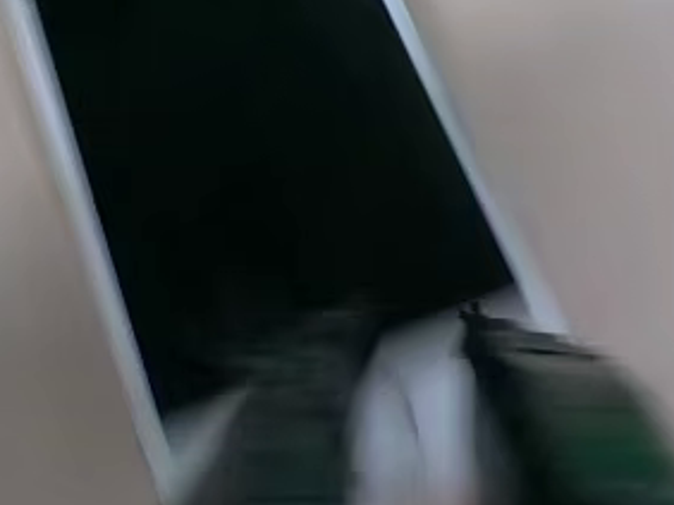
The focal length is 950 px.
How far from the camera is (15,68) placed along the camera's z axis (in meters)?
0.14

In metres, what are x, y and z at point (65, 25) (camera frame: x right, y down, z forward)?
(-0.043, -0.036, 0.148)

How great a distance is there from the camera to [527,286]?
0.455 ft

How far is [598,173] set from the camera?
145 mm

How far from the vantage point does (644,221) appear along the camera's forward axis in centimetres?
14.3

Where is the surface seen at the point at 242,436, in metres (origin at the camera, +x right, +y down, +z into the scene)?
(-0.007, 0.014, 0.069)

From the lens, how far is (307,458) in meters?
0.07

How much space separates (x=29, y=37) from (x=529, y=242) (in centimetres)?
8.4

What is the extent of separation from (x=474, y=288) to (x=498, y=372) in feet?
0.20

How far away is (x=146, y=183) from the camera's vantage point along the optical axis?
0.14 meters

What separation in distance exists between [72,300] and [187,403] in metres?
0.02

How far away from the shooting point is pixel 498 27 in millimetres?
151

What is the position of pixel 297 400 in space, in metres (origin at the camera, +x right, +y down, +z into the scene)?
(-0.003, 0.012, 0.074)

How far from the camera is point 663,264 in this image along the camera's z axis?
0.462ft

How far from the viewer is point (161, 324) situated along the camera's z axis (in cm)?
13.5
